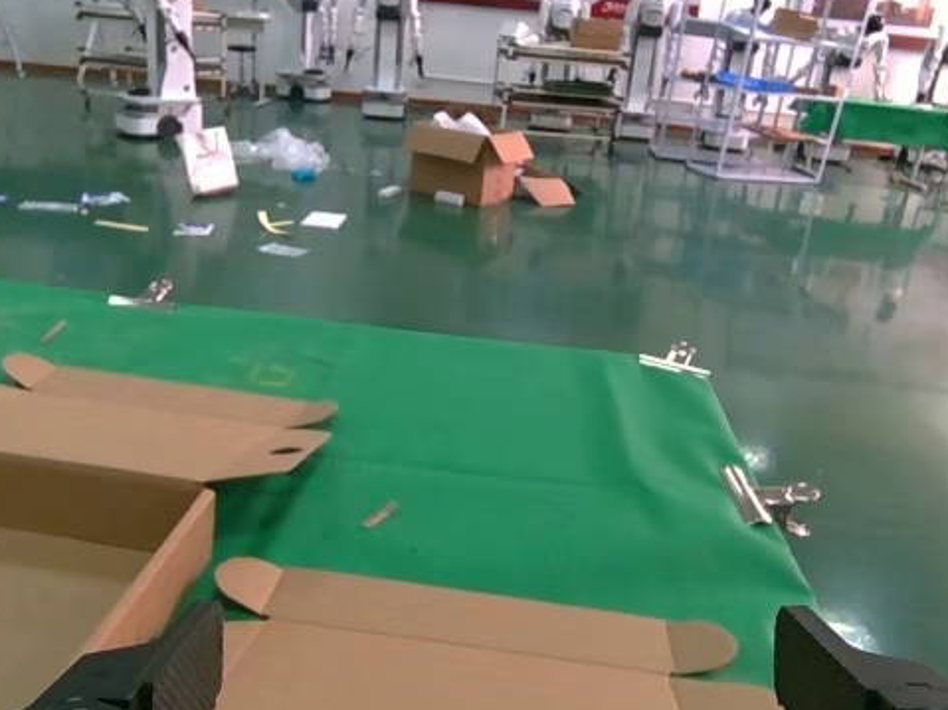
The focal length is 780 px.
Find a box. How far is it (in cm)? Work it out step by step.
Position in the image: (456, 163)
Edges: (412, 159), (516, 171)
Size in pixels = √((516 − 412)² + (171 − 159)²) = 105 px
True size ≈ 63.3 cm
Distance = focal length × true size ÷ size in pixels = 780 × 63.3 ÷ 105 = 470.2 cm
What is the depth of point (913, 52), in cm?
638.5
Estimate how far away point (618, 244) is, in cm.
411.4
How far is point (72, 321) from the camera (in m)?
0.827
